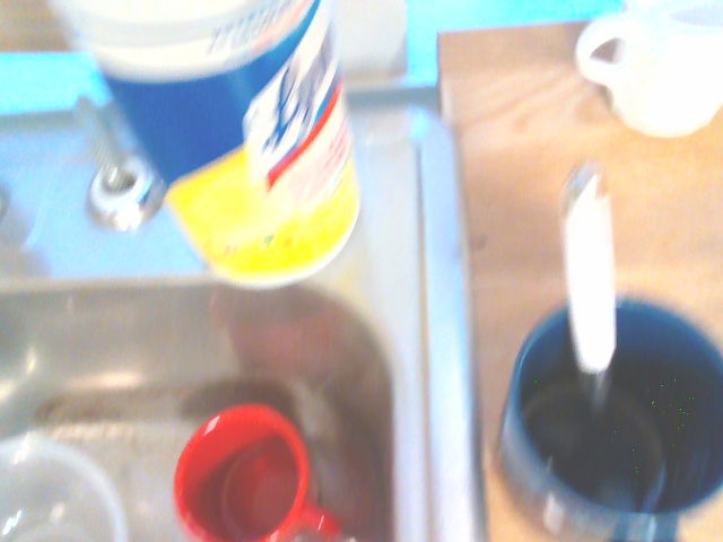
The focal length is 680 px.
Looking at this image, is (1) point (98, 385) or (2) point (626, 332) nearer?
(2) point (626, 332)

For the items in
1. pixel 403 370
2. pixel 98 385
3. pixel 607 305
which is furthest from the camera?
pixel 98 385

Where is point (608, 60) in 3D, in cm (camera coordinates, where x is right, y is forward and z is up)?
(14.6, 41.0, 12.1)

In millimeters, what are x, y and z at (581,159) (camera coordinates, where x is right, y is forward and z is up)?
(128, 403, 62)

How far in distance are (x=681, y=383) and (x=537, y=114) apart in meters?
0.200

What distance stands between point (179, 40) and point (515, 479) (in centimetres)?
21.7

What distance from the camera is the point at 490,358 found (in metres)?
0.352

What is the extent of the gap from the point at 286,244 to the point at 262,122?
8.5cm

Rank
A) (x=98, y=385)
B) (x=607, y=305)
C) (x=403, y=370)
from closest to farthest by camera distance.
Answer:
(x=607, y=305) → (x=403, y=370) → (x=98, y=385)

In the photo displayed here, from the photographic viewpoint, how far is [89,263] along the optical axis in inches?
15.87

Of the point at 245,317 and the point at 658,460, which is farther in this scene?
the point at 245,317

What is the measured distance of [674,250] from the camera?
0.372 metres

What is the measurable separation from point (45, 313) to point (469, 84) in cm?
29.7

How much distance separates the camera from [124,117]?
276mm

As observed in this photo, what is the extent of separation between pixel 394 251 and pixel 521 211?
0.077 metres

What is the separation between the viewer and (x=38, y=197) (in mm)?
426

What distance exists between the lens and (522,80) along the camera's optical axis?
17.09 inches

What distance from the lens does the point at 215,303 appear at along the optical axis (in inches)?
16.02

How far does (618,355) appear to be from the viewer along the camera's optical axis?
0.964 ft

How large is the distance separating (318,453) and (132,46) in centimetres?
34.4

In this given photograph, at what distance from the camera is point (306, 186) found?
1.045ft

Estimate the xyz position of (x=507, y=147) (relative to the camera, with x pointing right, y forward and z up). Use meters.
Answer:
(0.087, 0.412, 0.071)
